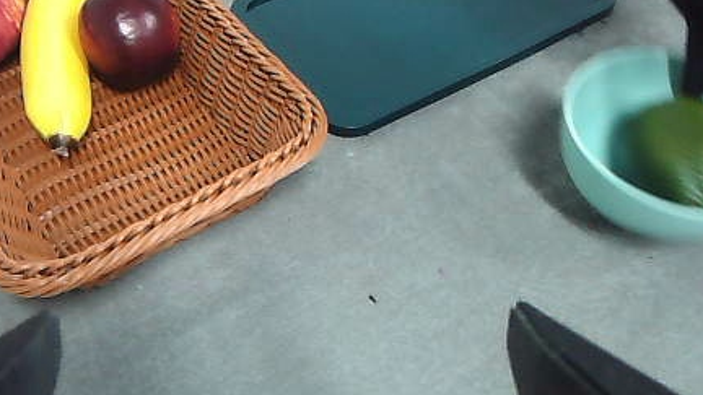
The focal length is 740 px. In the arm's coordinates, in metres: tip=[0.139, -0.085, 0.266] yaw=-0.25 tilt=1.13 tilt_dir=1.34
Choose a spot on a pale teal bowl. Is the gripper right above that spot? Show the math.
Pale teal bowl: at (591, 158)
Going straight down, the gripper lands: below the picture
Offset right in the picture ≈ 0.157 m
Offset up in the picture ≈ 0.213 m
Picture right, in the arm's axes = (cos(yaw), sin(yaw)) = (cos(-0.25), sin(-0.25)) = (0.969, -0.247)
Picture up, in the arm's axes = (-sin(yaw), cos(yaw)) = (0.247, 0.969)
Move = offset right · picture right + offset up · picture up = 0.157 · (0.969, -0.247) + 0.213 · (0.247, 0.969) = (0.205, 0.168) m
Goal = tip + move = (0.139, -0.085) + (0.205, 0.168) = (0.344, 0.083) m
Distance to move = √(0.205² + 0.168²) = 0.265 m
Lined up (within 0.02 m)? 0.265 ≥ 0.02, so no
